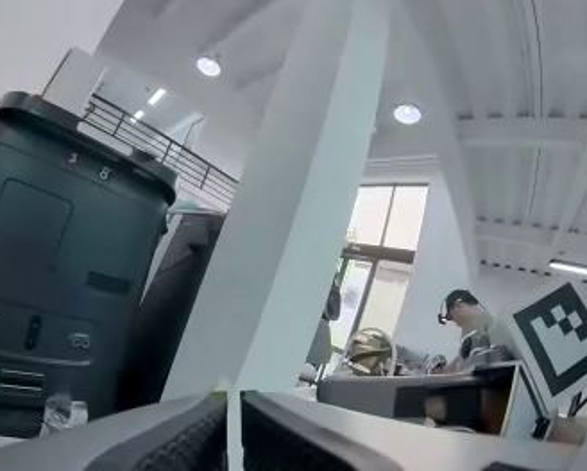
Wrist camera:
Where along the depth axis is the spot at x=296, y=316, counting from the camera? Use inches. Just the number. 22
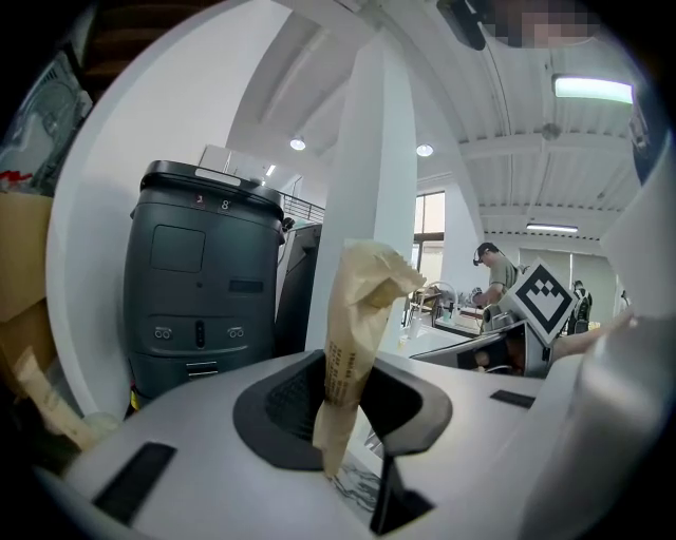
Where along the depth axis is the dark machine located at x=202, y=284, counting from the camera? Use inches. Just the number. 15
